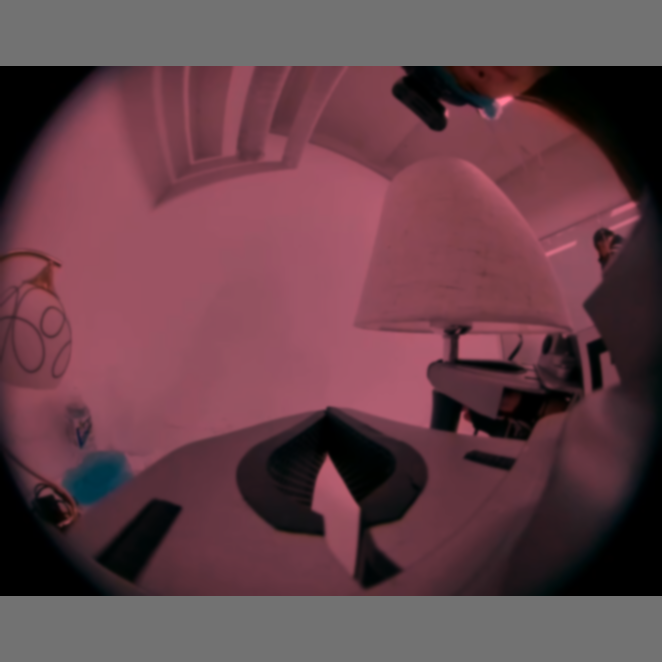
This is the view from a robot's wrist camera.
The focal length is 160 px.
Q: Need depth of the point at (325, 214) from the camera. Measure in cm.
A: The camera is 52.8 cm from the point at (325, 214).
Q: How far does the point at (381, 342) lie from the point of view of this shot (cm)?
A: About 52.6 cm.
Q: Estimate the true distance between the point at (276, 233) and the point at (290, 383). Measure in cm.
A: My estimate is 45.7 cm.
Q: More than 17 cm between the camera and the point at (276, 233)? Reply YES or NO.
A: YES.
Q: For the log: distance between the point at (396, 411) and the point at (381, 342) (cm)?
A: About 26.4 cm, straight-line.
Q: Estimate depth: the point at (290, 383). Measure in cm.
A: Maybe 38.6 cm.
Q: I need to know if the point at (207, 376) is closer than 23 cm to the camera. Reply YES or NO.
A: NO.
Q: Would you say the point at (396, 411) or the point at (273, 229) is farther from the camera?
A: The point at (396, 411) lies farther out.
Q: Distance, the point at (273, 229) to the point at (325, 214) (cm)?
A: Roughly 22.6 cm in a straight line.
